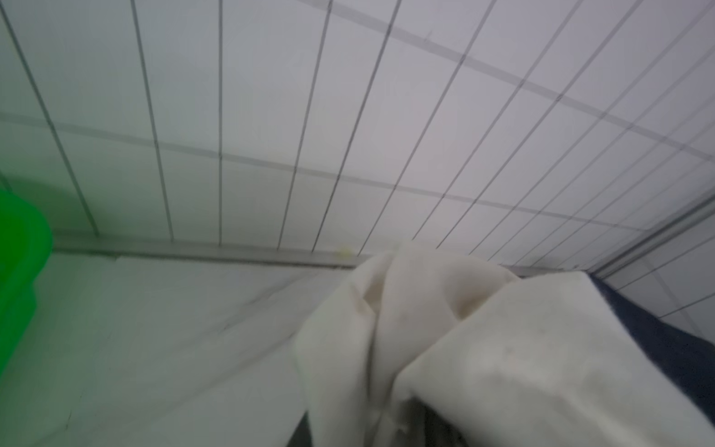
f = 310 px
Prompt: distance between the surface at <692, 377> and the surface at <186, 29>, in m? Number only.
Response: 0.696

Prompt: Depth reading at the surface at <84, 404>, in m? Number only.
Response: 0.273

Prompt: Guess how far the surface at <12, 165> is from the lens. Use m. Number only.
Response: 0.310

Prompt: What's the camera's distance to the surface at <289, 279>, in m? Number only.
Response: 0.410

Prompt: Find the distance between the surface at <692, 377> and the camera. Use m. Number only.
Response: 0.393

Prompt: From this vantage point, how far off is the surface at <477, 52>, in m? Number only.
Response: 0.291

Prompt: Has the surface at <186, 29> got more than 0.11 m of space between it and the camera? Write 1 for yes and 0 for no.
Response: 1

